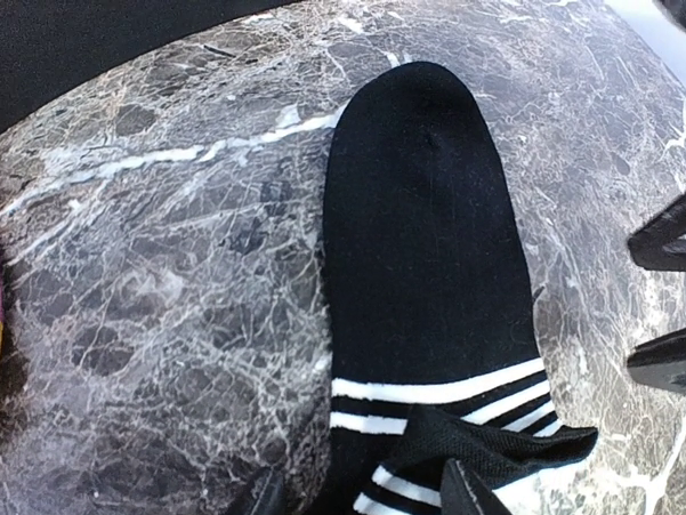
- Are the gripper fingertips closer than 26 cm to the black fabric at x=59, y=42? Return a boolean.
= True
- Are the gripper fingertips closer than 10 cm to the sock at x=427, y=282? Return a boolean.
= True
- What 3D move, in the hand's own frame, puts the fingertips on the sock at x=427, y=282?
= 2.0 cm right, 3.5 cm up, 4.8 cm forward
